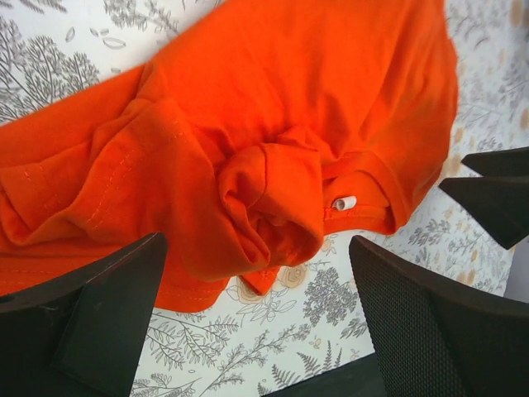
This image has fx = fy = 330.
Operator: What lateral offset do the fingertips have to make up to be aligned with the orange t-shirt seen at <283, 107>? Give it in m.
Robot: Right 0.019 meters
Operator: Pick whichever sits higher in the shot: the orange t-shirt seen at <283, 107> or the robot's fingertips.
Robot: The orange t-shirt seen at <283, 107>
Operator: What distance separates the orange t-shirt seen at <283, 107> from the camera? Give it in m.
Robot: 0.227 meters
